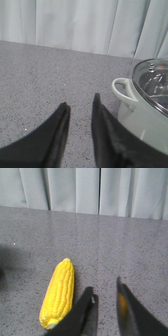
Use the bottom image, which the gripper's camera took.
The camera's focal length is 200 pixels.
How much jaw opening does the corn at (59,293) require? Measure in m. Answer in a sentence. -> The real width of the corn at (59,293) is roughly 0.048 meters.
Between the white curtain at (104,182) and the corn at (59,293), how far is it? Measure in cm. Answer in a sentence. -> In the real scene, the corn at (59,293) and the white curtain at (104,182) are separated by 48.0 centimeters, point to point.
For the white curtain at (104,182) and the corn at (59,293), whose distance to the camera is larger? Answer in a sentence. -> When the white curtain at (104,182) and the corn at (59,293) are compared by camera distance, the farther is the white curtain.
